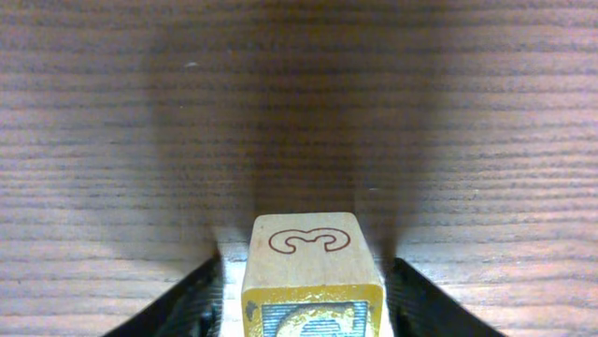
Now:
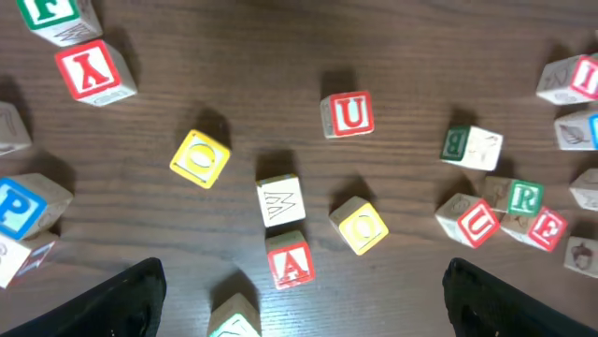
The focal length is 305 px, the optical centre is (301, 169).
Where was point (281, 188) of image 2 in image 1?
out of view
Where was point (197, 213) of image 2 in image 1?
out of view
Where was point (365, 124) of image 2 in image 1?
out of view
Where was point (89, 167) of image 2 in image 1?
out of view
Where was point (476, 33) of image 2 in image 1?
out of view
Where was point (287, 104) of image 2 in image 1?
out of view
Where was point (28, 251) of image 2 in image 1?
out of view
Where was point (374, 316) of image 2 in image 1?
out of view
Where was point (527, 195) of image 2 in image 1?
out of view
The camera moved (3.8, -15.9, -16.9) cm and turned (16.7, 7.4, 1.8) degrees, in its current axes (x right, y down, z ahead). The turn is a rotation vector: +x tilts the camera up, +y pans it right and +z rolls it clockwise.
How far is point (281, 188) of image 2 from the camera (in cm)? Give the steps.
Same point in image 1: out of view, so can't triangulate
Depth by eye: about 21.1 cm
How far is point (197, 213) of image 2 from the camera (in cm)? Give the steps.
Same point in image 1: out of view, so can't triangulate
Depth by eye: about 23.3 cm
